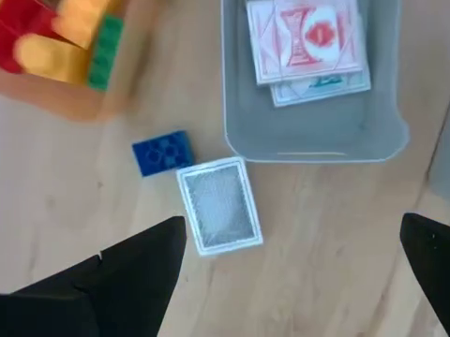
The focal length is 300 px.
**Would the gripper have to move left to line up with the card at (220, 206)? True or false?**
true

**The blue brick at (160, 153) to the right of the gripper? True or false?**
false

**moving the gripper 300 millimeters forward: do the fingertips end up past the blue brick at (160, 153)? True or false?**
true

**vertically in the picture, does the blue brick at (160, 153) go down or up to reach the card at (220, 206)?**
down

